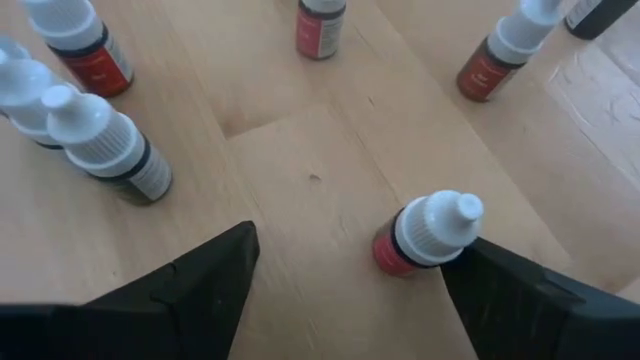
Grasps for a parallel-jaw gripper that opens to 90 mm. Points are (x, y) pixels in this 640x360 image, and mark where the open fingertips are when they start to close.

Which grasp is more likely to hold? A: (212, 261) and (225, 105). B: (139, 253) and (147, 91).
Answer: B

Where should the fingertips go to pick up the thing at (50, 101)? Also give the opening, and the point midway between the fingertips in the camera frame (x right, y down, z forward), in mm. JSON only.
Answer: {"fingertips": [[71, 214], [184, 126]], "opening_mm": 39, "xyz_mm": [-55, -3, 95]}

